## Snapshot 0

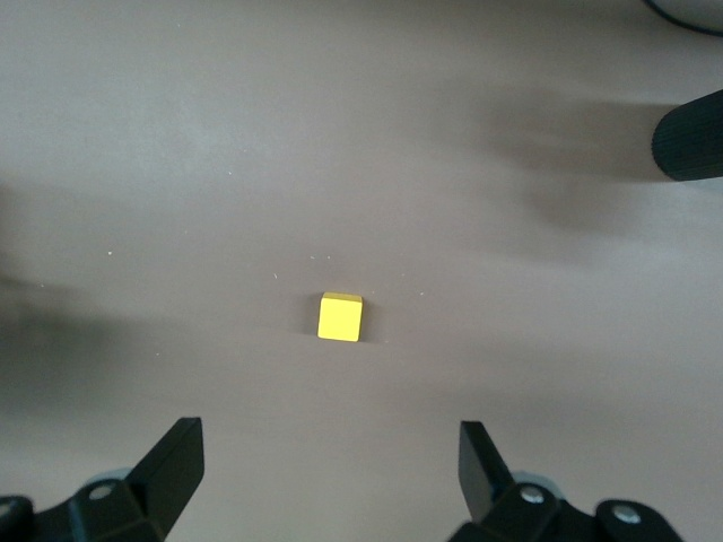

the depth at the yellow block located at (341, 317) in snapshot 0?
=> 514 mm
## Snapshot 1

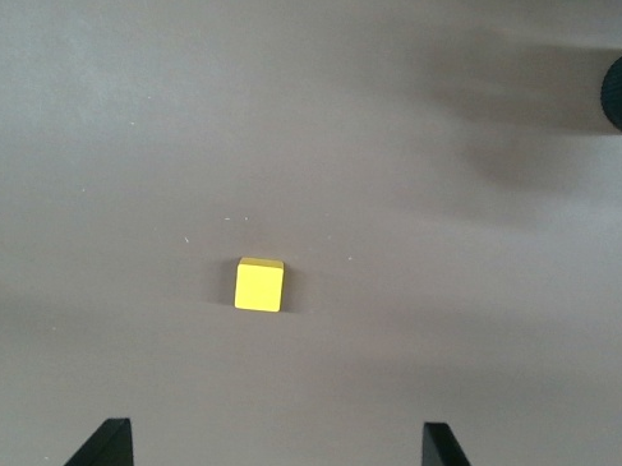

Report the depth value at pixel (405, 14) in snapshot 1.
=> 556 mm
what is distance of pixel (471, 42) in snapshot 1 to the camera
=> 562 mm
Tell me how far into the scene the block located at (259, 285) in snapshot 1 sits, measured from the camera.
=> 522 mm
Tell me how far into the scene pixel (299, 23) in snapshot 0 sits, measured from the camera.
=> 536 mm
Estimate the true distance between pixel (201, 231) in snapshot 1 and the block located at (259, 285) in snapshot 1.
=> 109 mm
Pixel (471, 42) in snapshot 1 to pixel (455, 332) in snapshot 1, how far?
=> 339 mm
